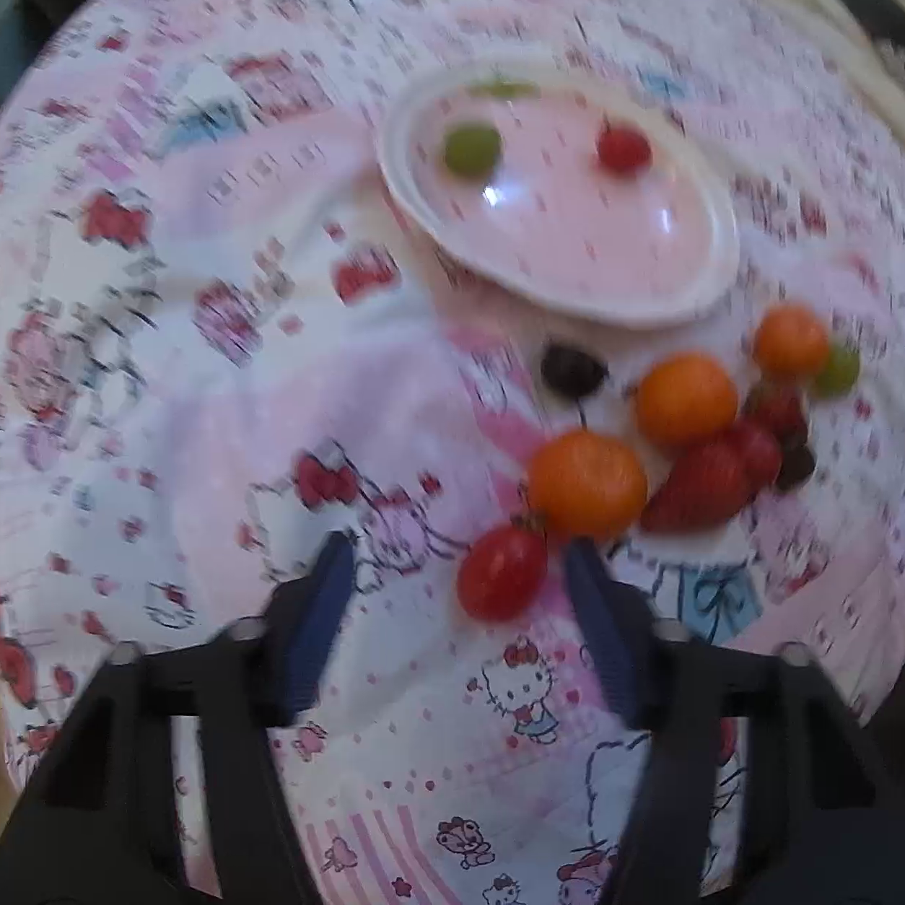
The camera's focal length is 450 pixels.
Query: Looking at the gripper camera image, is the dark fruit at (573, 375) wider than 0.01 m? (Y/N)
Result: Y
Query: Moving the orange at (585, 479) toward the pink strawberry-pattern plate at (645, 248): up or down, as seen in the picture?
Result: up
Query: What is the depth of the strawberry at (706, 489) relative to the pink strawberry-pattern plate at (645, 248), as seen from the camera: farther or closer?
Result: closer
